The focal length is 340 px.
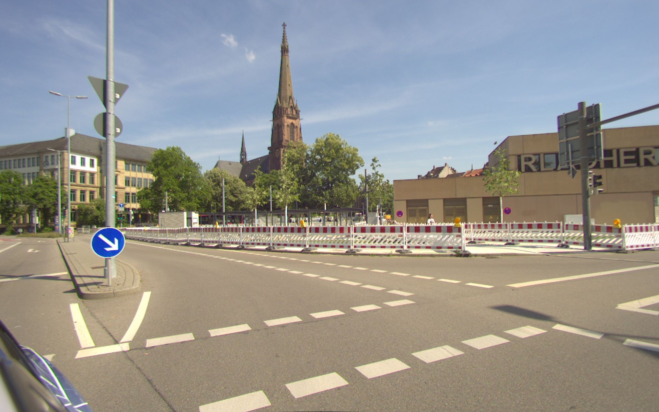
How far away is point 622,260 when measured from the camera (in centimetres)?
1021

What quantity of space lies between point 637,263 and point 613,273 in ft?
7.60

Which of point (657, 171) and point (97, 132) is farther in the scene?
point (657, 171)

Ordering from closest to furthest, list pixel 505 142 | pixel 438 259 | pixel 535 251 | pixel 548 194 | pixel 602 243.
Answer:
pixel 438 259 → pixel 535 251 → pixel 602 243 → pixel 548 194 → pixel 505 142

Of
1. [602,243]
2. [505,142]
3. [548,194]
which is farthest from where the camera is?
[505,142]

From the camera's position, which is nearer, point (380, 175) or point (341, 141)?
point (380, 175)

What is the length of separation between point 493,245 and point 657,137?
19.1m

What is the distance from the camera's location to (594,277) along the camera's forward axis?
743 cm

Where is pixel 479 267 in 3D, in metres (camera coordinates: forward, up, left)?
(9.17, -1.63, -4.15)

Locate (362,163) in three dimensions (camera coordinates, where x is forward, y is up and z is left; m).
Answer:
(75.31, 8.76, -8.46)

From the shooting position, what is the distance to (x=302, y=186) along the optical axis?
75.7 m

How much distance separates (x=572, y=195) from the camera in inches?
1014

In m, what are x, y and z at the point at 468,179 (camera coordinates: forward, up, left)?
(27.83, 1.98, -11.73)

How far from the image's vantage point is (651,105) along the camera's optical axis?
41.1ft

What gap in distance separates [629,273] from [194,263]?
11615mm

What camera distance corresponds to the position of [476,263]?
33.1 ft

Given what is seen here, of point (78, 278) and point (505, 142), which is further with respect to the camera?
point (505, 142)

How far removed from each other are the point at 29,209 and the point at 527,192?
89069 millimetres

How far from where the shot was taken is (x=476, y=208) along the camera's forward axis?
27635 mm

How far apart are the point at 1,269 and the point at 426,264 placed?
549 inches

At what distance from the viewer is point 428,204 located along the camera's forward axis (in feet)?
95.0

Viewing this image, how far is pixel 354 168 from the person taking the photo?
251 feet

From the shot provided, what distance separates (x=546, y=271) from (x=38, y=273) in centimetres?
1385
